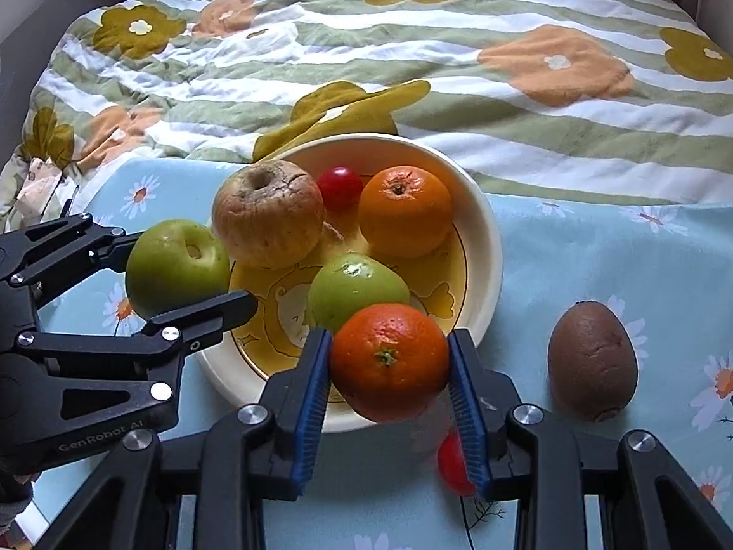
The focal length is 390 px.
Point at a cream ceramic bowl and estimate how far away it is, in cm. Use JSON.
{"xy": [231, 366], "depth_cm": 21.3}
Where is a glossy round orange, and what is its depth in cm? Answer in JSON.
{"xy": [390, 352], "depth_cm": 10.2}
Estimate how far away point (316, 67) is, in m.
0.728
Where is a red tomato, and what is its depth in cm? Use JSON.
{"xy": [340, 186], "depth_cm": 26.1}
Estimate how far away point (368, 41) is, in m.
0.738
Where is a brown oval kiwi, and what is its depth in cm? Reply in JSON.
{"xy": [591, 354], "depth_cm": 16.9}
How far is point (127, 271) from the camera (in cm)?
14.7
